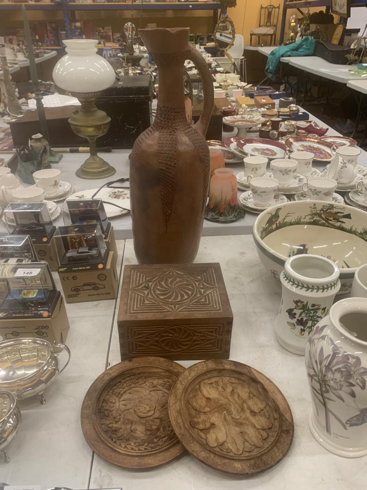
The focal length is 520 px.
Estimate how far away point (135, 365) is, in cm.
93.1
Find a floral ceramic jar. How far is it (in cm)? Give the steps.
Pixel: (304, 298)
Endpoints: (287, 349), (318, 255)
Size in pixels = √((318 - 287)² + (349 - 255)²) = 99 px
Real size ≈ 17.6 cm
Distance = focal length · real size / size in pixels = 520 · 17.6 / 99 = 92.4 cm
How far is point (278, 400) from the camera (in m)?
0.876
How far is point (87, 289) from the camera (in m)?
1.083
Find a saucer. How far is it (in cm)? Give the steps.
Pixel: (307, 198)
Endpoints: (291, 196), (343, 199)
Size in pixels = √((343 - 291)² + (199 - 196)²) = 52 px
Real size ≈ 13.6 cm
Distance = focal length · real size / size in pixels = 520 · 13.6 / 52 = 136.0 cm
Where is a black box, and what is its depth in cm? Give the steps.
Pixel: (127, 110)
Endpoints: (114, 147), (138, 75)
Size in pixels = √((138 - 114)² + (147 - 75)²) = 76 px
Real size ≈ 25.5 cm
Distance = focal length · real size / size in pixels = 520 · 25.5 / 76 = 174.5 cm
